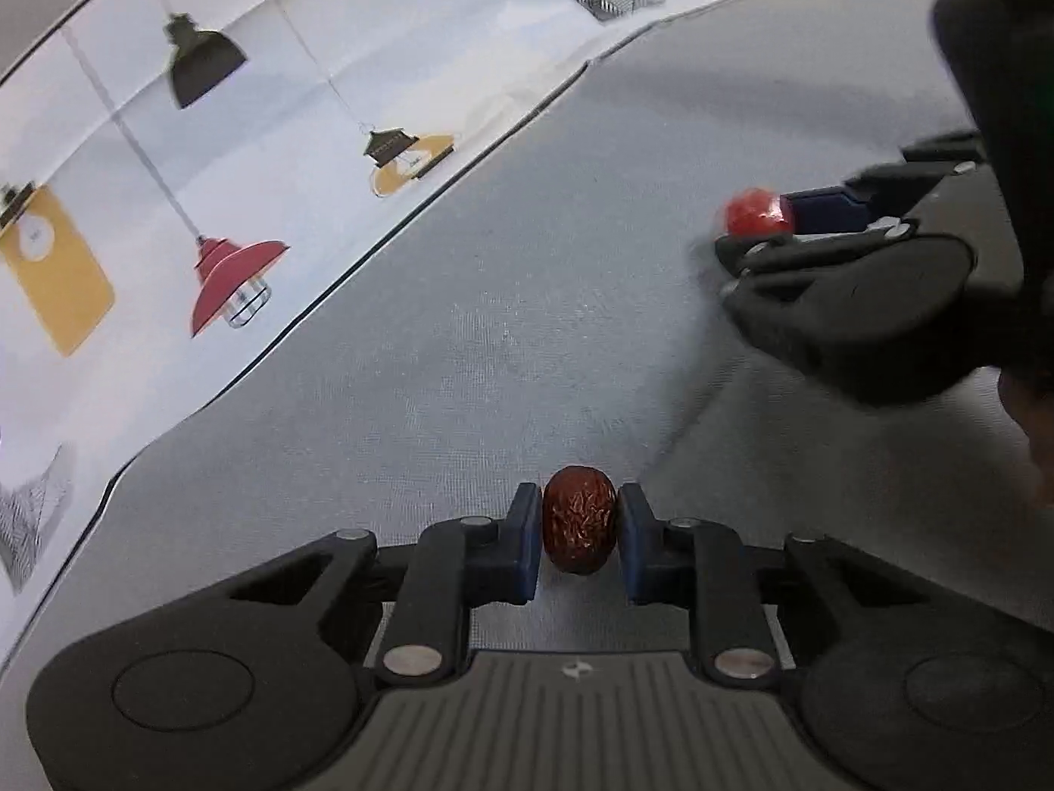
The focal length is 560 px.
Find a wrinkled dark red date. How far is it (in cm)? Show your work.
Location: (580, 495)
Endpoints: (579, 466), (579, 573)
Apparent span = 573 − 466 = 107 px
Physical span ≈ 2.9 cm
Depth = focal length × physical span / apparent span = 560 × 2.9 / 107 = 15.2 cm
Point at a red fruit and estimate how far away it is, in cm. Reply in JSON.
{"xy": [756, 211], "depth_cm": 20.4}
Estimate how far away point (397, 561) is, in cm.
9.4
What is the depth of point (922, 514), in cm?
15.2
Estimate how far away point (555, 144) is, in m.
0.308
